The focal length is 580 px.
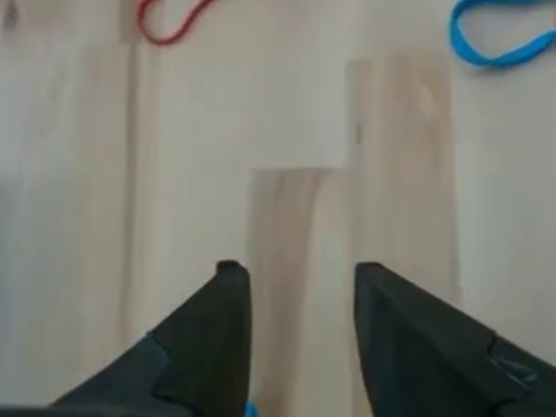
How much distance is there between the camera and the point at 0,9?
28.9cm

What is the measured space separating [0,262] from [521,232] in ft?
0.755

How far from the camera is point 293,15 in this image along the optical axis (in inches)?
10.33

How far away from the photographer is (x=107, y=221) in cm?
26.2

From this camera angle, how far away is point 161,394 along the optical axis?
0.060m

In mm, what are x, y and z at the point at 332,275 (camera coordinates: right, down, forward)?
(22, 28, 242)

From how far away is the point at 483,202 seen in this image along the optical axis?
0.237m

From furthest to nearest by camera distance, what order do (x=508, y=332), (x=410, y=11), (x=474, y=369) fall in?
(x=410, y=11)
(x=508, y=332)
(x=474, y=369)

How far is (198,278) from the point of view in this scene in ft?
0.824

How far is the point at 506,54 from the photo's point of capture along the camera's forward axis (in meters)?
0.243

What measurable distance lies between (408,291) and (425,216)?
152mm

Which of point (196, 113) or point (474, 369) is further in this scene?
point (196, 113)

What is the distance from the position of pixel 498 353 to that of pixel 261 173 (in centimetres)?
18.8

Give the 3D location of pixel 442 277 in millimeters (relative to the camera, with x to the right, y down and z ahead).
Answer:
(66, 27, 236)

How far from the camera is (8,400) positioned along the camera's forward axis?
0.257 metres

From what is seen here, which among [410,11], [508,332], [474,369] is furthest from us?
[410,11]

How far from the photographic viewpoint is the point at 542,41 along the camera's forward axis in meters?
0.241

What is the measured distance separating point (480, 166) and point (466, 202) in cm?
1.6

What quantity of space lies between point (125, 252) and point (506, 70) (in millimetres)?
182

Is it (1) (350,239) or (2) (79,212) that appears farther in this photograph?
(2) (79,212)

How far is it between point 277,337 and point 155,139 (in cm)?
10.4

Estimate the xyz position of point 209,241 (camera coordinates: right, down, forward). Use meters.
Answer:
(-0.030, 0.014, 0.253)
